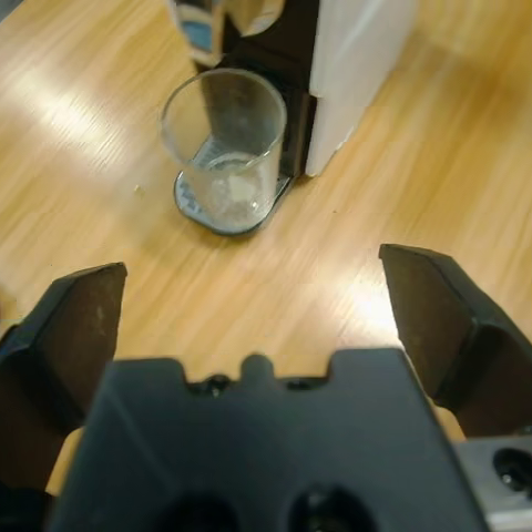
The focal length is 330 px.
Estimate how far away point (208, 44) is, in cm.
16.1
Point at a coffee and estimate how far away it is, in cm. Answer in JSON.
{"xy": [233, 192], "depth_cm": 21.2}
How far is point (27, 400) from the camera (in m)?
0.073
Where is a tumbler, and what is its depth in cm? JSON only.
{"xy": [223, 140], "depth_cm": 27.4}
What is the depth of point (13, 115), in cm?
33.0
